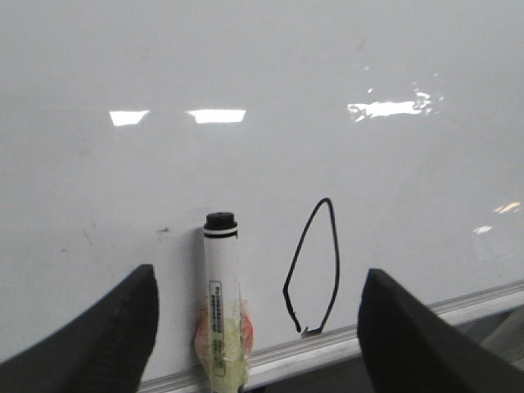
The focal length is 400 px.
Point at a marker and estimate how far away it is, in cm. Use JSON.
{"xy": [226, 370], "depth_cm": 18.7}
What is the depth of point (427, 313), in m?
0.088
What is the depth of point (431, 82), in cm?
24.0
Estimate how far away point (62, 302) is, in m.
0.179
